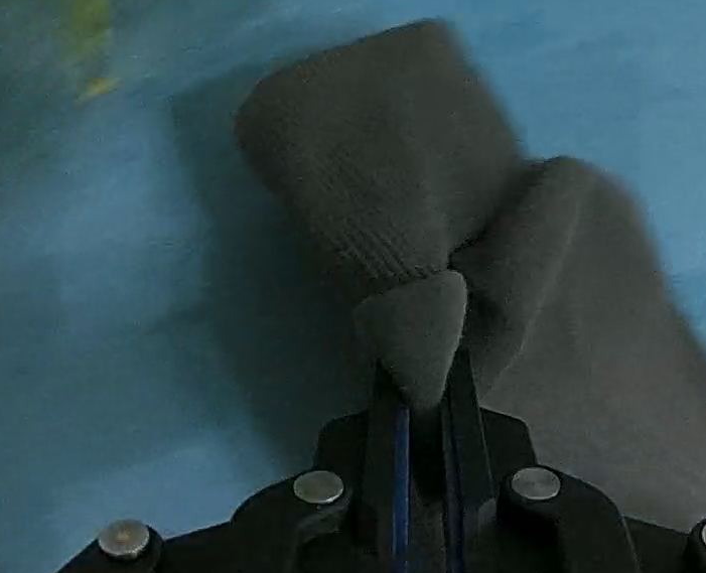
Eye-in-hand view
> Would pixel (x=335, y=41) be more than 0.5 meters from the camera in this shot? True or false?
False.
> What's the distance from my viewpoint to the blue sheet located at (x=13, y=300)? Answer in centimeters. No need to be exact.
Approx. 18 centimeters.
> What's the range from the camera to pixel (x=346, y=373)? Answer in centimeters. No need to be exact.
Approx. 20 centimeters.
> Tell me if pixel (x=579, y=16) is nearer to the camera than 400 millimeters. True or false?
True.
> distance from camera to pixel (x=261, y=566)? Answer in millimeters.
Approx. 68 millimeters.
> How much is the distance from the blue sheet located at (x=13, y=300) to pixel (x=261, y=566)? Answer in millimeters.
Approx. 148 millimeters.
